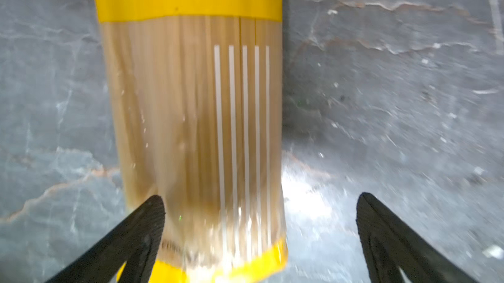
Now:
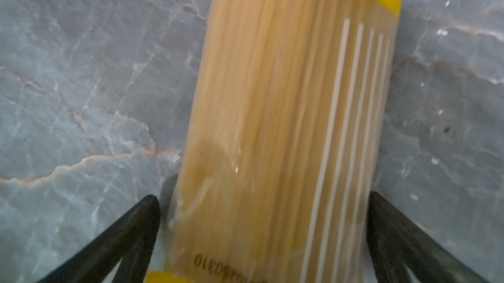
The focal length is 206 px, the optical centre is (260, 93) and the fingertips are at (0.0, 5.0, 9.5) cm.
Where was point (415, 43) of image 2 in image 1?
[309, 28]
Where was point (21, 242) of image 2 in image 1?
[23, 259]
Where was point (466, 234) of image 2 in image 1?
[361, 171]
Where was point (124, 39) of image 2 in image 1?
[37, 83]
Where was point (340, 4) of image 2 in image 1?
[212, 31]
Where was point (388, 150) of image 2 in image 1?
[296, 125]
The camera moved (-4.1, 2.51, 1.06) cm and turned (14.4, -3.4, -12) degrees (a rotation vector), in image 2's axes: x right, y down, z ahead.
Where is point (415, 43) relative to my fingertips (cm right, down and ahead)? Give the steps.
In image 1: (309, 28)
Lens distortion: small
Without the rotation = (309, 28) rotated by (-14.4, 3.4, 12) degrees = (327, 93)
Disparity in x = 327 - 415 = -88 px
Pixels from centre = 327 - 260 = 67 px
Depth = (focal length * move right - pixels from centre * move ahead) / disparity = (206 * (-4.1) - 67 * 1.06) / (-88) = (-844.6 - 71.02) / (-88) = -915.62 / (-88) = 10.4 cm
Right of the camera ≈ 7.8 cm
Down from the camera ≈ -2.3 cm
From the fingertips = (right, down, depth) - fingertips = (7.8, -2.3, 10.4) - (0.0, 5.0, 9.5) = (7.8, -7.3, 0.9) cm
Between the fingers? no
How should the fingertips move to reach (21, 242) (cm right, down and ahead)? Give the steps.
In image 1: (23, 259)
Lens distortion: small, but non-square pixels can throw off triangulation
Estimated depth ≈ 9.9 cm
Right of the camera ≈ -11.4 cm
Down from the camera ≈ 6.7 cm
From the fingertips = (right, down, depth) - fingertips = (-11.4, 6.7, 9.9) - (0.0, 5.0, 9.5) = (-11.4, 1.7, 0.4) cm
Between the fingers? no
